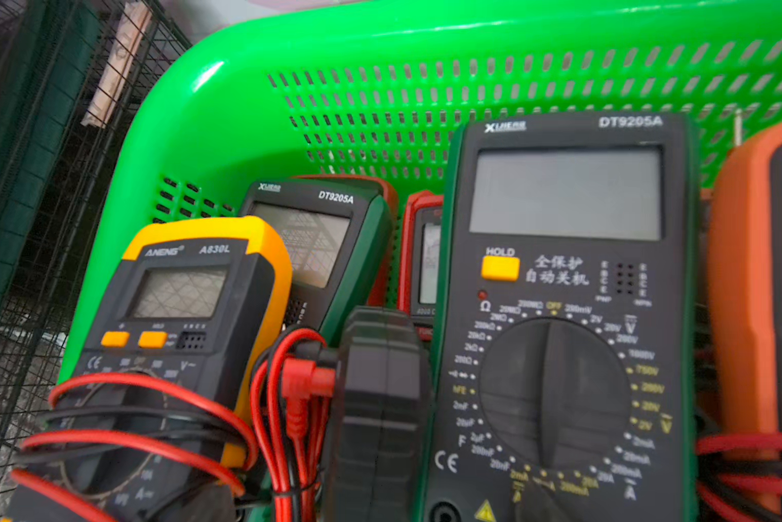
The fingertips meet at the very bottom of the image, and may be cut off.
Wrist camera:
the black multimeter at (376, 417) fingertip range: 0.9 inches.
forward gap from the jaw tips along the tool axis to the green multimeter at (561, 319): 1.6 inches.
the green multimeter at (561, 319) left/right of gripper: Right.
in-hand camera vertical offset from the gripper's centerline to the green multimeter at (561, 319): Up 1.3 inches.
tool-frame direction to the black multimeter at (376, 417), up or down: Up.
